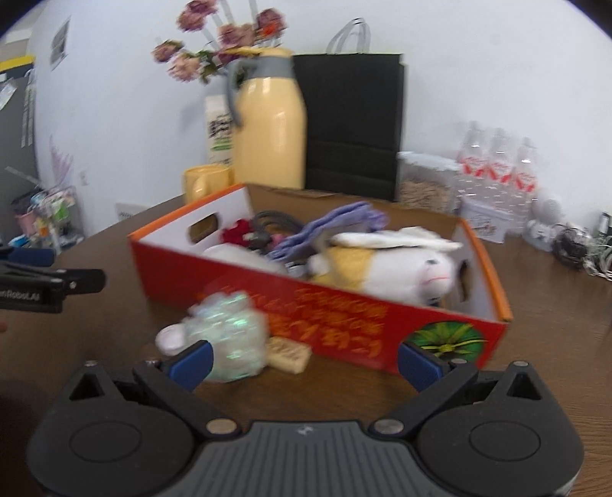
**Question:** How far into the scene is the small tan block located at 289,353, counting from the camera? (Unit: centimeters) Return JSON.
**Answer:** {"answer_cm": 21.0}

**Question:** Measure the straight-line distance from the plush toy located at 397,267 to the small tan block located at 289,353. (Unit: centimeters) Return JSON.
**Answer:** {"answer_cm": 10.5}

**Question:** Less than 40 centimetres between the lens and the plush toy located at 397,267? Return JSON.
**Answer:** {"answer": true}

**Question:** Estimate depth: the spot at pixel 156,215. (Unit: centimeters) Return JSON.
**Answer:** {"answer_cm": 49.9}

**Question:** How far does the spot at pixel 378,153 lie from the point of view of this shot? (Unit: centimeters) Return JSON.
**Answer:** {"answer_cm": 51.0}

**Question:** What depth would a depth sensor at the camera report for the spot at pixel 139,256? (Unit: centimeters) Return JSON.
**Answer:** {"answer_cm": 24.1}

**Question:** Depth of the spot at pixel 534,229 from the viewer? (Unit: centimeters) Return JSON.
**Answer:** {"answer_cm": 48.5}

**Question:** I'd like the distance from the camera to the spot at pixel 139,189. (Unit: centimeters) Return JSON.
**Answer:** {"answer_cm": 101.9}

